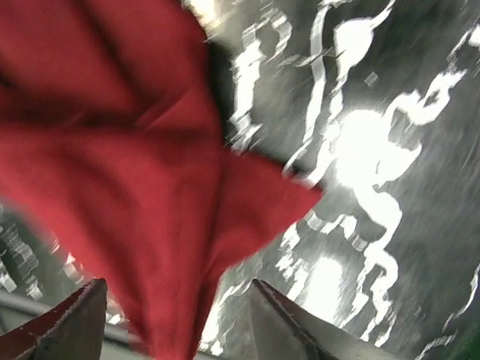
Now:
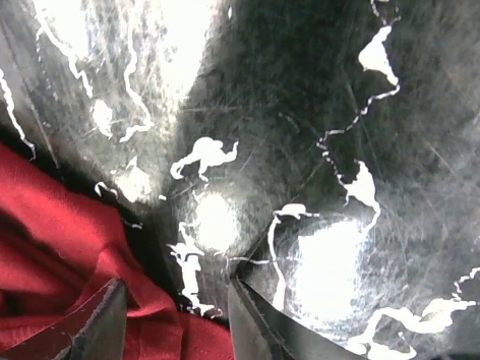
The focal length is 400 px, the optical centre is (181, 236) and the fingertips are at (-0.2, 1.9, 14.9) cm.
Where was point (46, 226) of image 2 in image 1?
[135, 40]
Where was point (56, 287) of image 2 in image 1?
[129, 106]
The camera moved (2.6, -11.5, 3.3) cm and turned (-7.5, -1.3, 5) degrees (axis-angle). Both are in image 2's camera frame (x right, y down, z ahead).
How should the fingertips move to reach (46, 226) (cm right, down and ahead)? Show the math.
Match in image 1: (135, 40)
Lens distortion: small
With the camera's turn undone = (135, 40) rotated by (7.5, 1.3, -5) degrees = (120, -24)
Parallax in y = -24 - 226 = -250 px
Pixels from centre = -24 - 236 = -260 px
Depth = (focal length * move down - pixels from centre * move ahead) / parallax = (400 * (-11.5) - (-260) * 3.3) / (-250) = (-4600 - (-858)) / (-250) = -3742 / (-250) = 15.0 cm
Right of the camera = (x - centre x) * depth / focal length = (46 - 181) * 15.0 / 400 = -5.1 cm
Down from the camera = (y - centre y) * depth / focal length = (226 - 236) * 15.0 / 400 = -0.4 cm
From the fingertips = (right, down, depth) - fingertips = (-5.1, -0.4, 15.0) - (-0.2, 1.9, 14.9) = (-4.9, -2.3, 0.1) cm
Between the fingers? no
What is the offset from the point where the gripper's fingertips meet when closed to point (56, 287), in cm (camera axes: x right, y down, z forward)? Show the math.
Match in image 1: (129, 106)
Lens distortion: small
With the camera's turn undone = (129, 106) rotated by (7.5, 1.3, -5) degrees = (122, 51)
Parallax in y = 51 - 287 = -236 px
Pixels from centre = 51 - 236 = -185 px
Depth = (focal length * move down - pixels from centre * move ahead) / parallax = (400 * (-11.5) - (-185) * 3.3) / (-236) = (-4600 - (-610.5)) / (-236) = -3989.5 / (-236) = 16.9 cm
Right of the camera = (x - centre x) * depth / focal length = (56 - 181) * 16.9 / 400 = -5.3 cm
Down from the camera = (y - centre y) * depth / focal length = (287 - 236) * 16.9 / 400 = 2.2 cm
From the fingertips = (right, down, depth) - fingertips = (-5.3, 2.2, 16.9) - (-0.2, 1.9, 14.9) = (-5.1, 0.3, 2.0) cm
Between the fingers? no
